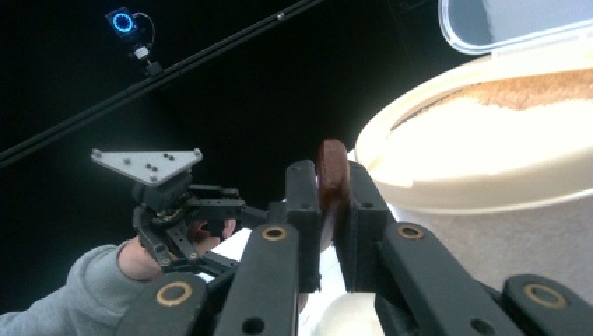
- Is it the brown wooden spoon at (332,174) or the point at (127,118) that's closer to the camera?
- the brown wooden spoon at (332,174)
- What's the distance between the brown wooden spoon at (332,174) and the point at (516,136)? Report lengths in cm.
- 18.1 cm
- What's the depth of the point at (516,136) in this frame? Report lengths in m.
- 0.202 m
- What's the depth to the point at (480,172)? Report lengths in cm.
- 14.9 cm
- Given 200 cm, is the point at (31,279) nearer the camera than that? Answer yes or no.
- yes
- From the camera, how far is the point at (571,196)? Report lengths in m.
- 0.132 m
